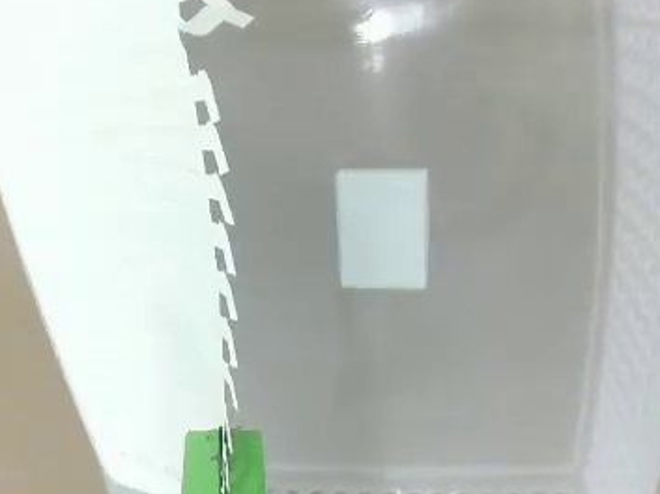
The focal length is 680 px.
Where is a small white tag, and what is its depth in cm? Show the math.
Location: (382, 229)
Edge pixels: (337, 230), (429, 230)
Size in pixels = 429 - 337 = 92 px
Actual size ≈ 3.6 cm
Depth = focal length · actual size / size in pixels = 680 · 3.6 / 92 = 26.6 cm
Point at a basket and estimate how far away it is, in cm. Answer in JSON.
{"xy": [659, 197], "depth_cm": 18.5}
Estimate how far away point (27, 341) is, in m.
0.341
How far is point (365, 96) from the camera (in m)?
0.242
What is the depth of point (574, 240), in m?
0.246
